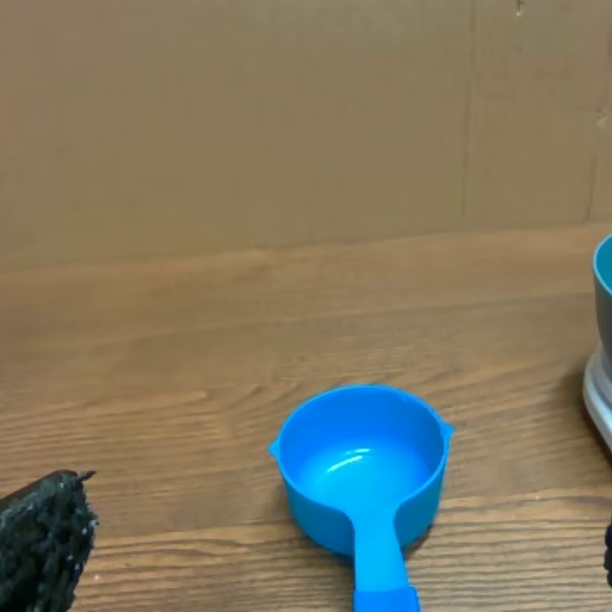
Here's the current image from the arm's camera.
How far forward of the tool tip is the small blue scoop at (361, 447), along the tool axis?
The remaining forward travel before the fingers are even with the small blue scoop at (361, 447) is 184 millimetres.

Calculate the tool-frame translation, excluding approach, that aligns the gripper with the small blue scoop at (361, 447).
To line the gripper up with the small blue scoop at (361, 447) in its own frame, it should move 1 millimetre right and 144 millimetres down.

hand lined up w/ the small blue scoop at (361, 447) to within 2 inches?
Nope.

